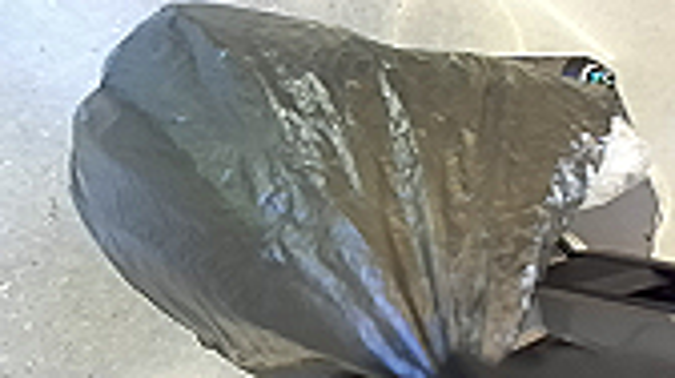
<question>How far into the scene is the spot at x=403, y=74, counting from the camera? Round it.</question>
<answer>15 cm</answer>
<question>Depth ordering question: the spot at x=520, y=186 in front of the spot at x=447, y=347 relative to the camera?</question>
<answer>no</answer>
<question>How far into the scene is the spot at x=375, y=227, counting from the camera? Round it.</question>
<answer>13 cm</answer>
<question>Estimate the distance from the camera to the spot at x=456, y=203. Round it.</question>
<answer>13 cm</answer>
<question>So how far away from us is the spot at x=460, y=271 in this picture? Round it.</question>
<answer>12 cm</answer>
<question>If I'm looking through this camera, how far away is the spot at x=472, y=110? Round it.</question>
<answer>15 cm</answer>
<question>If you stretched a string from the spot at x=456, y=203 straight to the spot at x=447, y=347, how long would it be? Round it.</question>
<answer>5 cm</answer>
